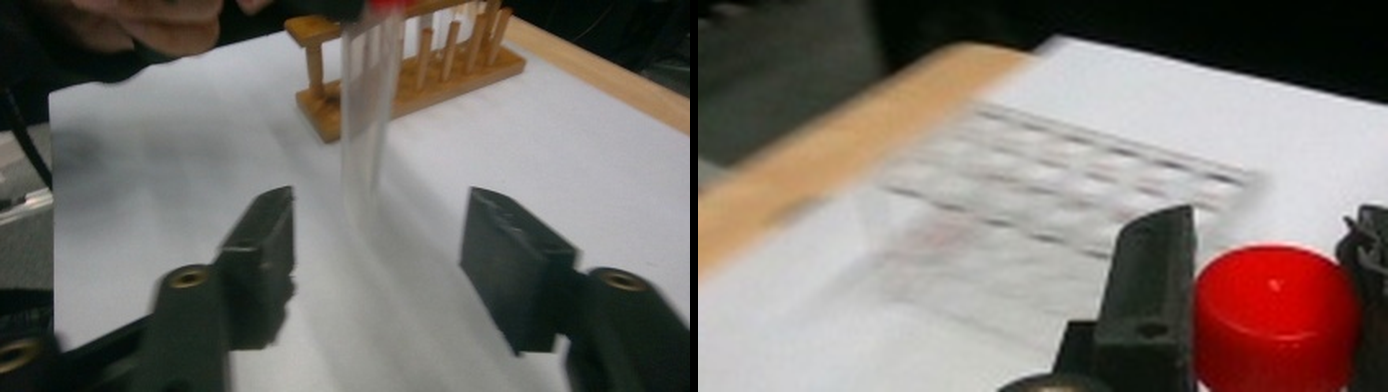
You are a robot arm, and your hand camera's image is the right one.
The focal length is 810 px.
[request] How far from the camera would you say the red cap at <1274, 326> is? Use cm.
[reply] 8.9 cm.
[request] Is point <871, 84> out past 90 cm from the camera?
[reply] Yep.
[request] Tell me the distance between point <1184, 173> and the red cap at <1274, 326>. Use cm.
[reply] 25.7 cm.
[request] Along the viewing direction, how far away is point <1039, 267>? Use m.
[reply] 0.341 m.
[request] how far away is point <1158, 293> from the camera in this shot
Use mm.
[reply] 84 mm.
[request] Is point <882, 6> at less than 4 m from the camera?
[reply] Yep.
